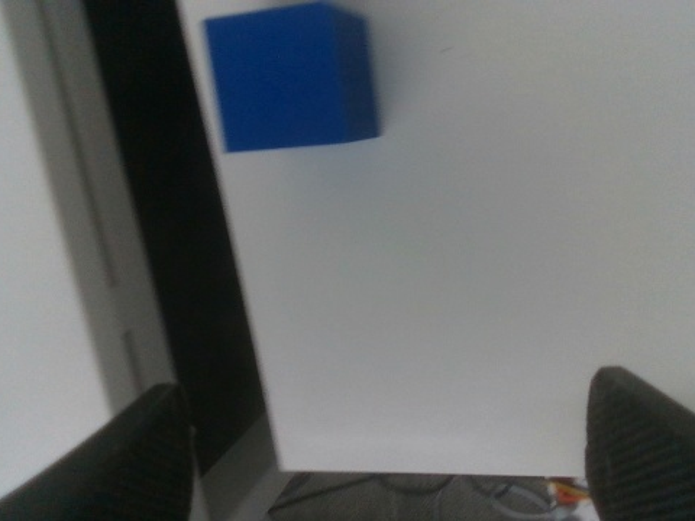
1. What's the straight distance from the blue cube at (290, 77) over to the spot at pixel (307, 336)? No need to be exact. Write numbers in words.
one hundred twenty-four millimetres
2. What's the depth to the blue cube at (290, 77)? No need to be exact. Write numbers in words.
two hundred thirty-four millimetres
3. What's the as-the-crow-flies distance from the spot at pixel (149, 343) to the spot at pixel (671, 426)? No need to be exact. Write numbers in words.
three hundred thirty millimetres
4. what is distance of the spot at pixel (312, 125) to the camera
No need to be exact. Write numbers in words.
two hundred thirty-four millimetres
